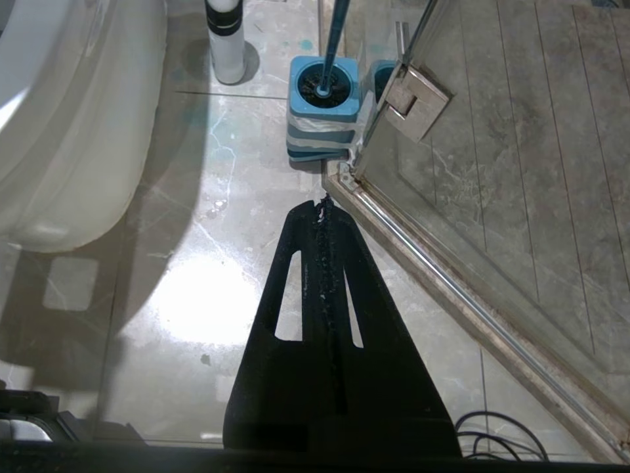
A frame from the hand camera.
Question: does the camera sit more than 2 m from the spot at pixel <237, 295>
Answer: No.

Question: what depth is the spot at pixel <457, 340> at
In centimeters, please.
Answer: 65.3 cm.

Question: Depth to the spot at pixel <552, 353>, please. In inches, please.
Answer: 24.5 in.

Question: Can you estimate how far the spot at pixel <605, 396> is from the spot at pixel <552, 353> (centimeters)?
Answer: 8.0 cm.

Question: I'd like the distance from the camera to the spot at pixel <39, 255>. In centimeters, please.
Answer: 63.5 cm.

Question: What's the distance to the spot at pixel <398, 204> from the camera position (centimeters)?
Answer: 63.1 cm.

